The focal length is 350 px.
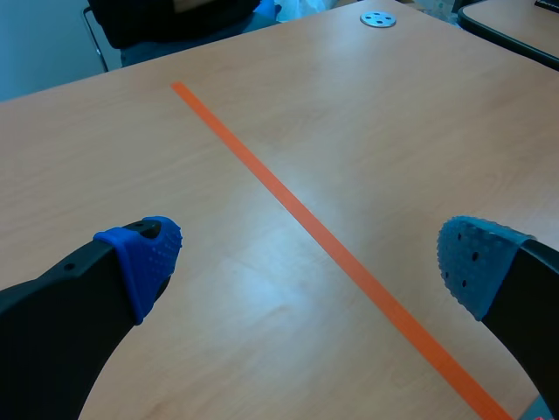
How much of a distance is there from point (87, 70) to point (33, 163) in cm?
70.5

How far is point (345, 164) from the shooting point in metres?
0.446

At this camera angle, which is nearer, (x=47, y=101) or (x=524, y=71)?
(x=47, y=101)

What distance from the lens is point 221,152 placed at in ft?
1.491

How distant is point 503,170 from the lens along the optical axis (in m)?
0.450

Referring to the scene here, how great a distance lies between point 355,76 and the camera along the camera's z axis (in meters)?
0.587

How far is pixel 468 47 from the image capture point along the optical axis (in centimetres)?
67.4

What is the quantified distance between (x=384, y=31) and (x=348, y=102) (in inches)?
11.38

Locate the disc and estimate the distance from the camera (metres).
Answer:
(377, 17), 0.745 metres

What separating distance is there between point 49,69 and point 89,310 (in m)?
1.120

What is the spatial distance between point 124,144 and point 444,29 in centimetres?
68.7

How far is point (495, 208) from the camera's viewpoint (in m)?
0.407

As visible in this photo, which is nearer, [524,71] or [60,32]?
[524,71]

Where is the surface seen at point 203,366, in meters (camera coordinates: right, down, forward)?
(-0.067, 0.125, 0.287)

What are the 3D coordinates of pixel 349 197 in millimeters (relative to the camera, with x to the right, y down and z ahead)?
(80, -24, 411)

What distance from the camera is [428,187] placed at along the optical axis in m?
0.425

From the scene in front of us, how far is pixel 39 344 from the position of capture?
0.220ft

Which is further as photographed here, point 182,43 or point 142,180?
point 182,43
